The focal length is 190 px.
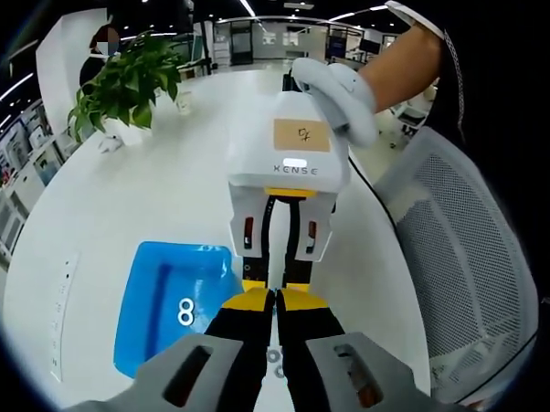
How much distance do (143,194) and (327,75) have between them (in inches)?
15.22

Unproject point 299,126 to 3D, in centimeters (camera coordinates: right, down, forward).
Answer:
(1.1, -3.6, 8.2)

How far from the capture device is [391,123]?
2361 millimetres

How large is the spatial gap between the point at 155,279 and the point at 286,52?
611.9 cm

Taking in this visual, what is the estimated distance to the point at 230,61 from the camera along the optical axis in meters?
4.639

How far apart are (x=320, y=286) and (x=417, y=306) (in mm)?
148

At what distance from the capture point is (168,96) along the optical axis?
34.25 inches

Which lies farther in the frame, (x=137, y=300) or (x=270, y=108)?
(x=137, y=300)

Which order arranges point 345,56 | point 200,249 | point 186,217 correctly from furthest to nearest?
point 345,56 → point 186,217 → point 200,249

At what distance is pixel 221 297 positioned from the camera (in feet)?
0.678

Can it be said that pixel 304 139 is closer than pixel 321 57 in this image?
Yes

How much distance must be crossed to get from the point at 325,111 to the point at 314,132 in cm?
1.6

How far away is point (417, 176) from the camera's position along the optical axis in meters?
0.268

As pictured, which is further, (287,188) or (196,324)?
(196,324)

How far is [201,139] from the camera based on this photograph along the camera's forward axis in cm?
46.4

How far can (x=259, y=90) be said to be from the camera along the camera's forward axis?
0.788 meters

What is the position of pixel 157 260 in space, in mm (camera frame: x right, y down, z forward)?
(-154, 73, 214)

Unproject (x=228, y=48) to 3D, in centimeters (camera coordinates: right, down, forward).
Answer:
(-137.5, -470.8, 426.3)

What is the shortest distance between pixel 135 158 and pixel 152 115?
12.7 cm

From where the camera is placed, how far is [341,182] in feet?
0.283

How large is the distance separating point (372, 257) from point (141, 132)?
0.662 metres

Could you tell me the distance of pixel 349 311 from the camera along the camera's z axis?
194mm

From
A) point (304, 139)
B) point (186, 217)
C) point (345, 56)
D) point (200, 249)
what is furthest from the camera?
point (345, 56)
